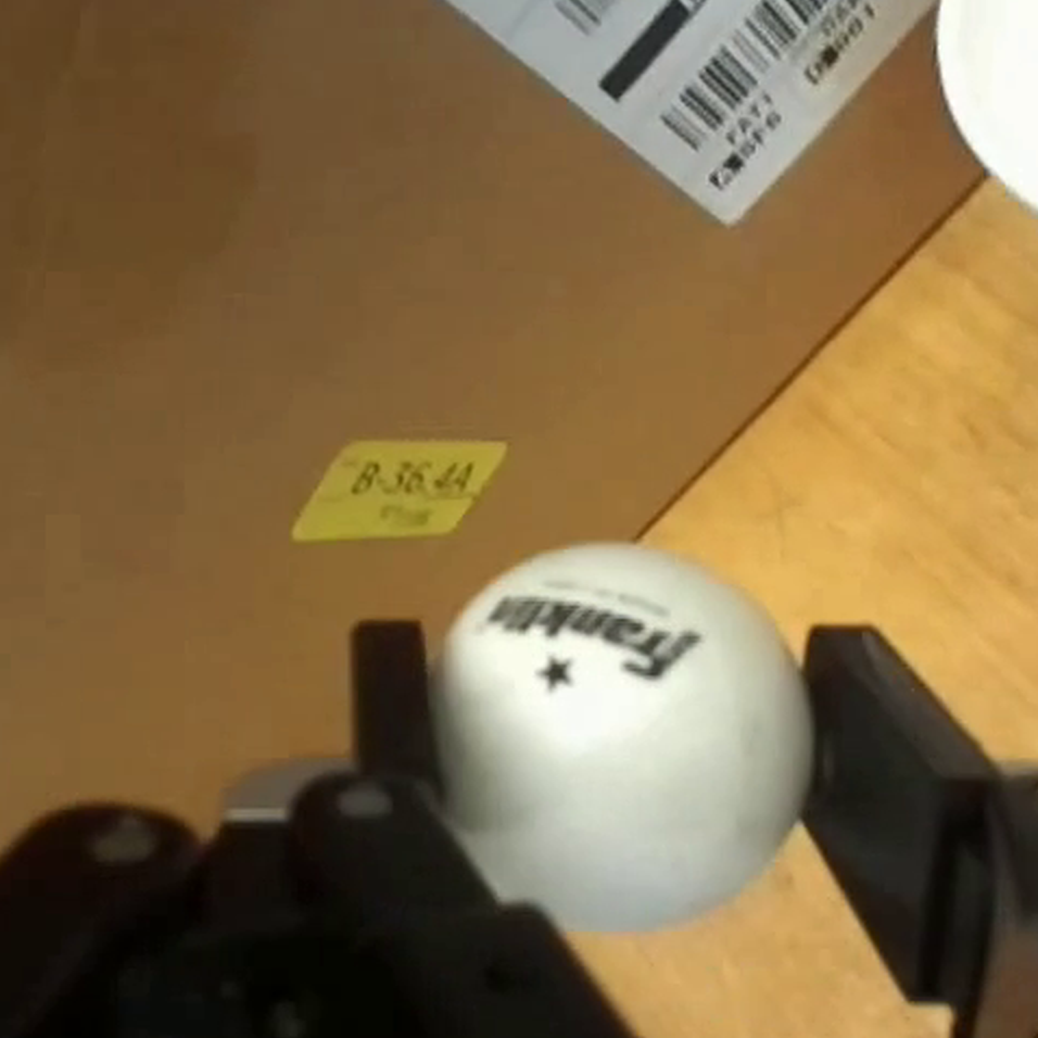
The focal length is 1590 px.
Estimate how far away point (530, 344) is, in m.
0.306
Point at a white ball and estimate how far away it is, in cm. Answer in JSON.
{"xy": [617, 689], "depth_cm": 15.0}
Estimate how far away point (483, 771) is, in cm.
15.4
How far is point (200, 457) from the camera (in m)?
0.274
